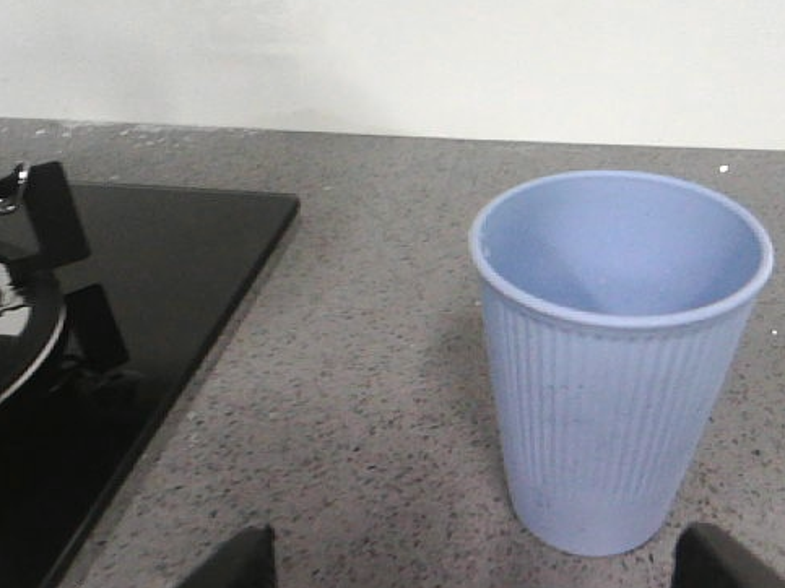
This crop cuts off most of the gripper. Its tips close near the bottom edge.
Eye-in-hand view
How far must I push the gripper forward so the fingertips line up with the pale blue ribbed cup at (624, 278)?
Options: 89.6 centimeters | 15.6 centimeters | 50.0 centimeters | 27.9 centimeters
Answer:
15.6 centimeters
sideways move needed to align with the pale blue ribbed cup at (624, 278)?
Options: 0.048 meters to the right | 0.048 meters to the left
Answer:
0.048 meters to the right
